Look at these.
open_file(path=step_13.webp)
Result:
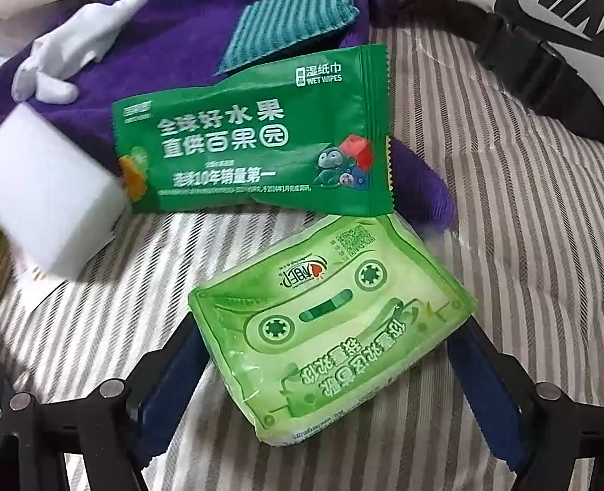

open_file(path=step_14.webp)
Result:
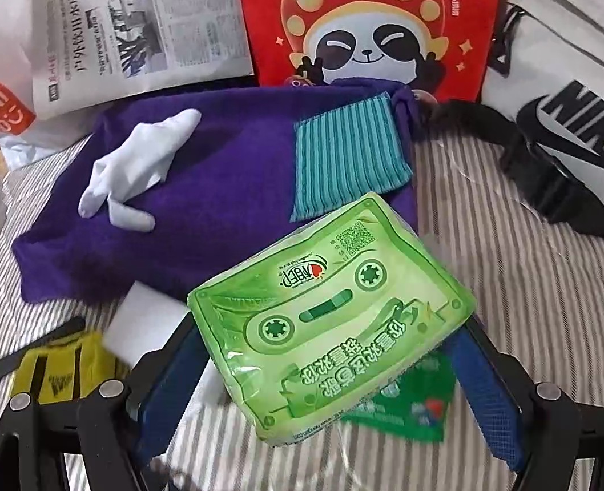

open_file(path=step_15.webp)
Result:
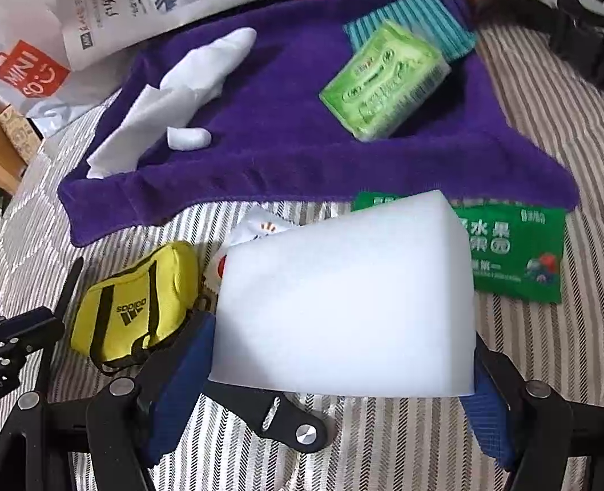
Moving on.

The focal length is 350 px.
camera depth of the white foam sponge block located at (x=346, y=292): 9.2 centimeters
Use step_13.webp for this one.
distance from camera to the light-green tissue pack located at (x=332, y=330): 9.5 centimeters
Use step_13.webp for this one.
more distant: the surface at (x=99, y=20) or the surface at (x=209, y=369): the surface at (x=99, y=20)
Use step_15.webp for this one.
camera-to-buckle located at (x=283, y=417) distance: 16.5 centimeters
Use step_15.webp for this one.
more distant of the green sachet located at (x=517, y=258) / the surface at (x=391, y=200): the surface at (x=391, y=200)
